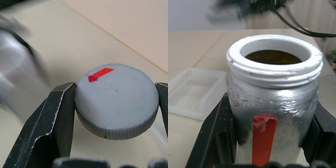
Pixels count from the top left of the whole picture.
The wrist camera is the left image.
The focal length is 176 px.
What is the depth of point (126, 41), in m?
0.398
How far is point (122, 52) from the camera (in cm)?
37.4
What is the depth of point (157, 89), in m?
0.101
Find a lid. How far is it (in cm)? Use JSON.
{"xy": [116, 99], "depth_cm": 9.2}
